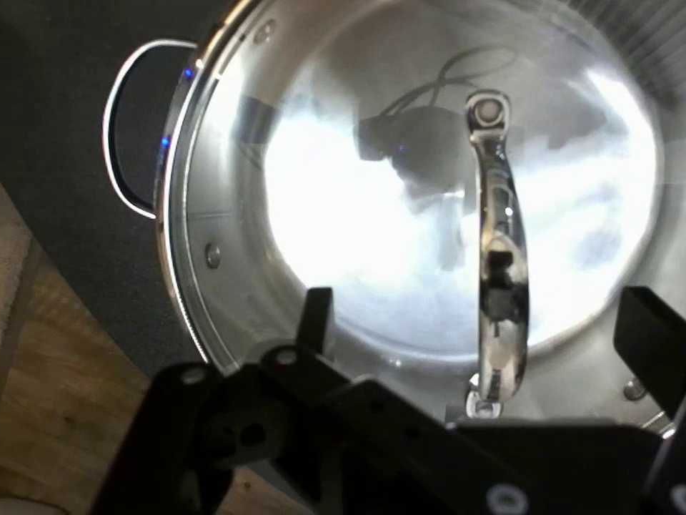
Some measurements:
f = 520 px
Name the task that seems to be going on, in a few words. handling a pot lid
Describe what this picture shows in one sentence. A black gripper is held above a shiny metal pot with a clear lid, which sits on a dark surface with a wood-look floor visible at the lower left.
How far into the scene is the spot at <1, 414>, counting from the camera? 1.453 meters
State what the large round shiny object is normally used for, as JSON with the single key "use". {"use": "cooking food"}
